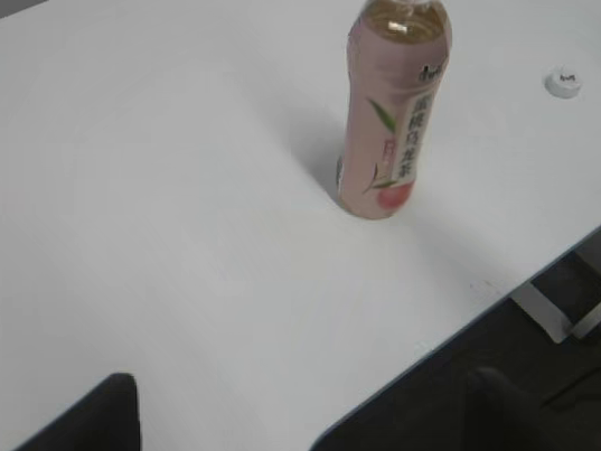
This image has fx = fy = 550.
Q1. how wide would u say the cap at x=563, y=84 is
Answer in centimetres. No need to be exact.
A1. 3 cm.

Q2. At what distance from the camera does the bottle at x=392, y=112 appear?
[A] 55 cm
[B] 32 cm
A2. B

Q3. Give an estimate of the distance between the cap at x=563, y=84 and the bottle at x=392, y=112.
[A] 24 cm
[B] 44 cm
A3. A

